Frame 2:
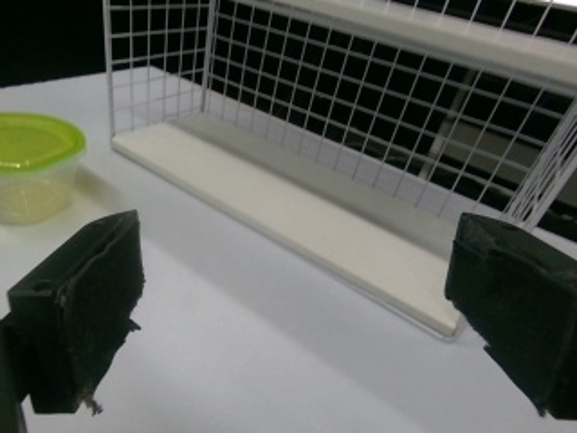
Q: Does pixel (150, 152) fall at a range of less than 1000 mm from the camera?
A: yep
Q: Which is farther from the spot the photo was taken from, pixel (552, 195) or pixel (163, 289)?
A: pixel (163, 289)
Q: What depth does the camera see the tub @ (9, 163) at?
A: 271 mm
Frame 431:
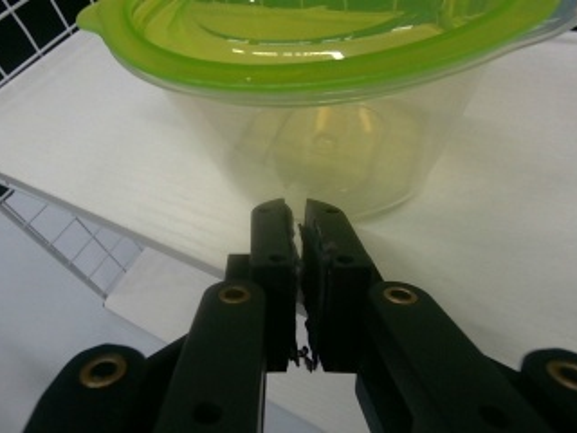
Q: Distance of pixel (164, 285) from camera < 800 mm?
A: yep
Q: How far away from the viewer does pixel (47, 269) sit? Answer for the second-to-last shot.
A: 68 mm
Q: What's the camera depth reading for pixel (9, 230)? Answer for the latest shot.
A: 414 mm
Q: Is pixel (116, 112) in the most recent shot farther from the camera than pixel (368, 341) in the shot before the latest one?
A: nope
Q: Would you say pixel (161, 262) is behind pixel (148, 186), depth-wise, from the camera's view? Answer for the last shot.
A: yep
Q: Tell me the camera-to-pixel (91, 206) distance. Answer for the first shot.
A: 346 mm
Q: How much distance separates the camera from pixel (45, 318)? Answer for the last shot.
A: 341 mm
